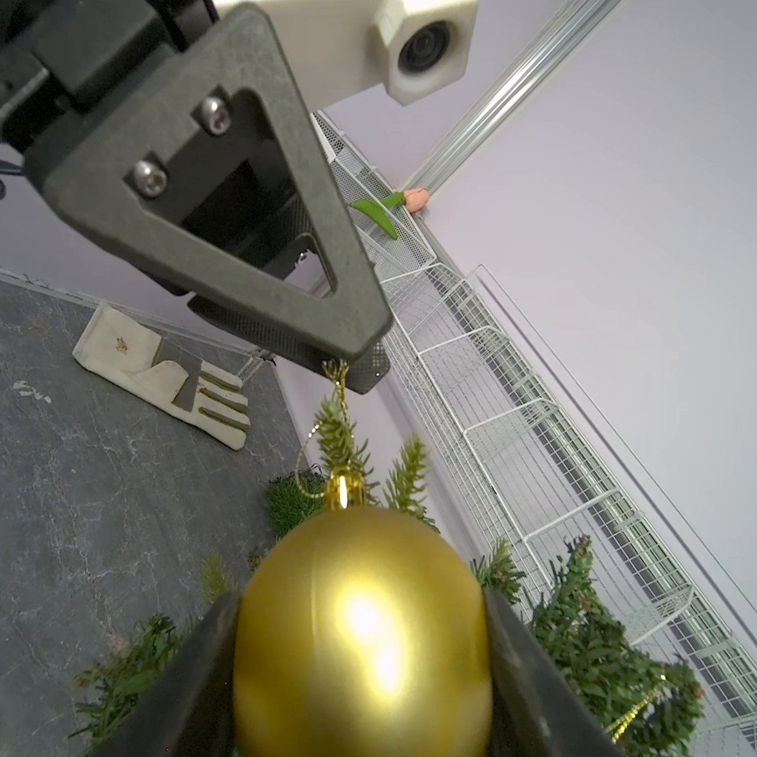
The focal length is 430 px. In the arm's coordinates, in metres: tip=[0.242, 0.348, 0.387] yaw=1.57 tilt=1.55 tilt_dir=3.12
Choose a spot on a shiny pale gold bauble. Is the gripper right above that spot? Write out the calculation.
Shiny pale gold bauble: pixel (360, 650)
Going straight down, the gripper lands at: (355, 622)
Gap right in the image ≈ -0.013 m
Gap up in the image ≈ -0.017 m
Image right, in the arm's axes = (cos(yaw), sin(yaw)) = (cos(1.57), sin(1.57)) = (0.001, 1.000)
Image up, in the arm's axes = (-sin(yaw), cos(yaw)) = (-1.000, 0.001)
Move = gap right · image right + gap up · image up = -0.013 · (0.001, 1.000) + (-0.017) · (-1.000, 0.001) = (0.017, -0.013) m
Goal = tip + move = (0.242, 0.348) + (0.017, -0.013) = (0.259, 0.335) m
Distance to move = √(0.017² + (-0.013)²) = 0.021 m
Lined up (within 0.02 m)? 0.021 ≥ 0.02, so no
